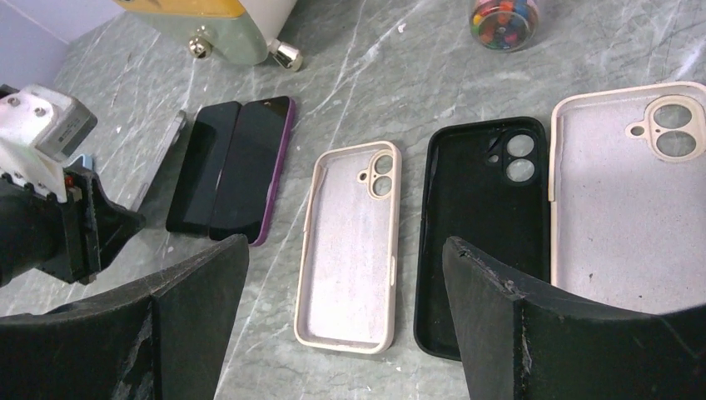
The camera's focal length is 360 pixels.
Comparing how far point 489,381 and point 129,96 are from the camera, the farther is point 129,96.
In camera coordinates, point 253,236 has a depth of 31 centimeters.
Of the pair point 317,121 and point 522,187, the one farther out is point 317,121.
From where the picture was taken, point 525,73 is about 25 centimeters away.
